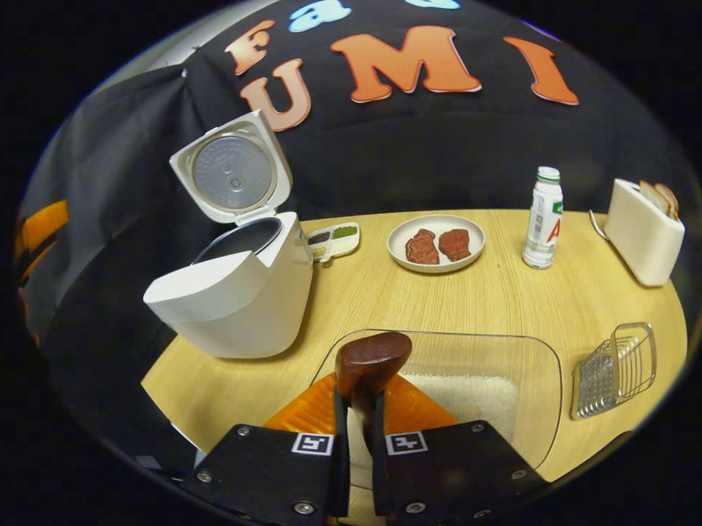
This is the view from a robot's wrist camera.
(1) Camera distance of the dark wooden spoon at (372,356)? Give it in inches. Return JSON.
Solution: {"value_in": 3.3}
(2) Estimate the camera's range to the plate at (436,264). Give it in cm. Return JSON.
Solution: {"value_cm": 40.1}
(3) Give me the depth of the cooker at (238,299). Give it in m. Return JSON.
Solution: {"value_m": 0.237}
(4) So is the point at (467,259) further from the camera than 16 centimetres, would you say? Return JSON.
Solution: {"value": true}
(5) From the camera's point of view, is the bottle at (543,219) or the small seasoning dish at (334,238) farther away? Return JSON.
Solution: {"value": "small seasoning dish"}
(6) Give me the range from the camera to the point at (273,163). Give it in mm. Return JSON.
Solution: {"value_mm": 364}
